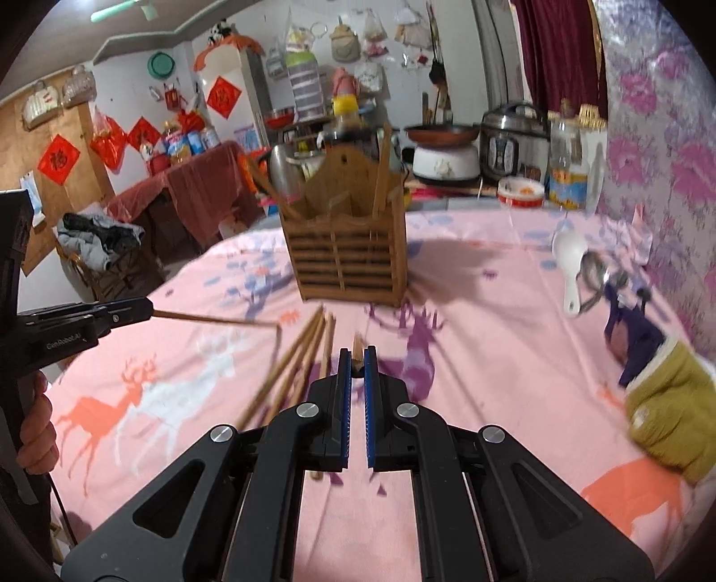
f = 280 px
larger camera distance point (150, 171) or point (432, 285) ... point (150, 171)
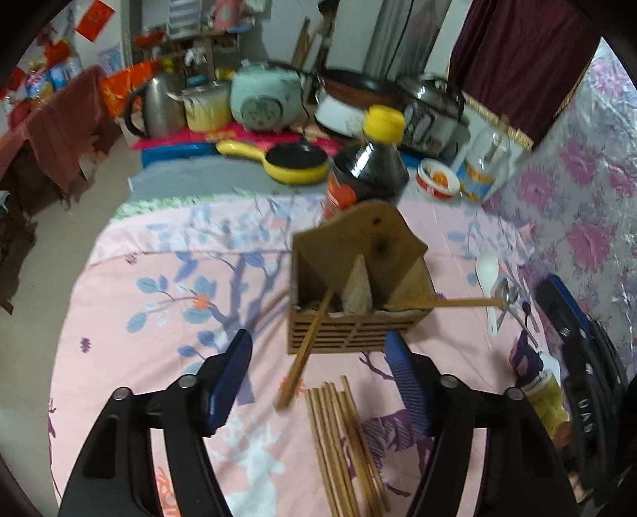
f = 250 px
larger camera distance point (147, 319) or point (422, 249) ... point (147, 319)
